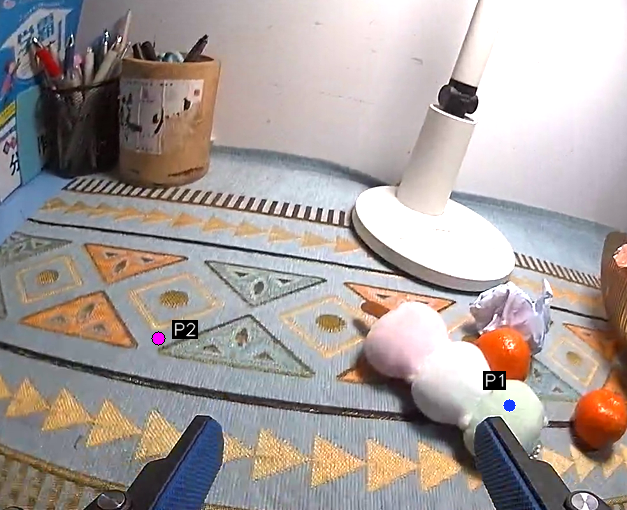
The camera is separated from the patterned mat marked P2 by twenty centimetres.
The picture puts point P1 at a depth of seventeen centimetres.
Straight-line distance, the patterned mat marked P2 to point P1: nineteen centimetres.
